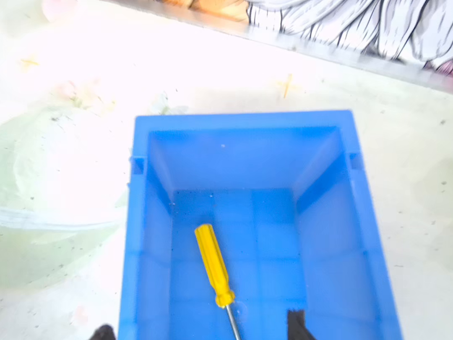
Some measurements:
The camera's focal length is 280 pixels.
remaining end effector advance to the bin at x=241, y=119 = 13.3 centimetres
